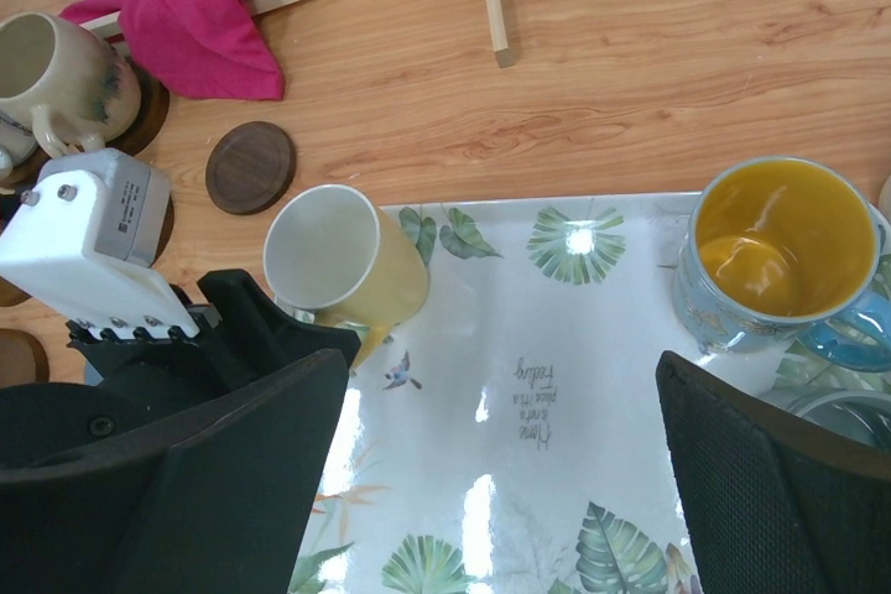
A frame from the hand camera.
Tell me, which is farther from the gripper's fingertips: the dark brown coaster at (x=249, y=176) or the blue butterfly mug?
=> the dark brown coaster
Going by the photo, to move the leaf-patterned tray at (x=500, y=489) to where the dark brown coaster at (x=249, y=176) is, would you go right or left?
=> left
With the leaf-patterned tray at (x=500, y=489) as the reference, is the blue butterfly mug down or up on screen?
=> up
